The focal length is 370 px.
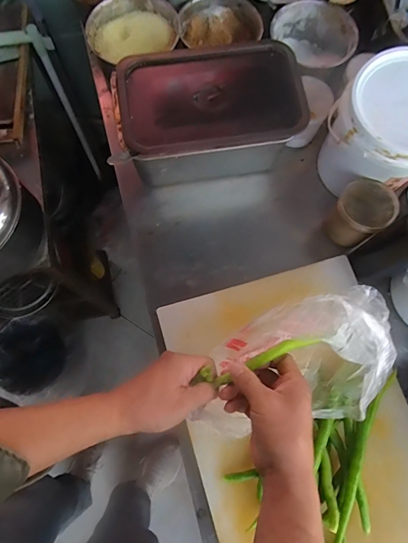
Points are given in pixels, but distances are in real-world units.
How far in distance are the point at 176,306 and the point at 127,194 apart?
8.88 inches

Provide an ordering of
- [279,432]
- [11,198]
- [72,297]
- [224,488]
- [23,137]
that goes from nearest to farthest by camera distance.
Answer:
[279,432] → [224,488] → [11,198] → [23,137] → [72,297]

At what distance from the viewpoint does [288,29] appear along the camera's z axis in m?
0.676

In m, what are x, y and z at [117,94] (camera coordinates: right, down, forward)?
(-0.128, -0.264, 0.544)

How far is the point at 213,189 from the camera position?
62.9cm

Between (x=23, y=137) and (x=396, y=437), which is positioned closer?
(x=396, y=437)

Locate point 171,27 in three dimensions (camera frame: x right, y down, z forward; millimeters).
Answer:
(-56, -416, 625)

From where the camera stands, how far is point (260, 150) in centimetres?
59.4

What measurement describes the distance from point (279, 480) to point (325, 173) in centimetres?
51.0

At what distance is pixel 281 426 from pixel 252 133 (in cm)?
39.9

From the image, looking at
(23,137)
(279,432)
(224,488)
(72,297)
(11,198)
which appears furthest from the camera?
(72,297)

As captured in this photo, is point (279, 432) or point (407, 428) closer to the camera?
point (279, 432)

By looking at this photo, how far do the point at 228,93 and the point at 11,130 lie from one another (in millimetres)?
436

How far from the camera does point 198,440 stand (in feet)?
1.778

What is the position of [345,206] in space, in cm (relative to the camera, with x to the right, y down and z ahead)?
(21.4, -9.9, 55.2)

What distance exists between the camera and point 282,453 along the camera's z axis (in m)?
0.350

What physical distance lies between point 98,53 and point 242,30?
263 millimetres

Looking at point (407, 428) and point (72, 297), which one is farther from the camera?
point (72, 297)

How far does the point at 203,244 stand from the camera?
24.30 inches

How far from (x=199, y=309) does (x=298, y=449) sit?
0.909 ft

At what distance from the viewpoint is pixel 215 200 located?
0.626 m

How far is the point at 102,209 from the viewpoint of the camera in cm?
120.5

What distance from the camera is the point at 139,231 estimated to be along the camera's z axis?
632mm
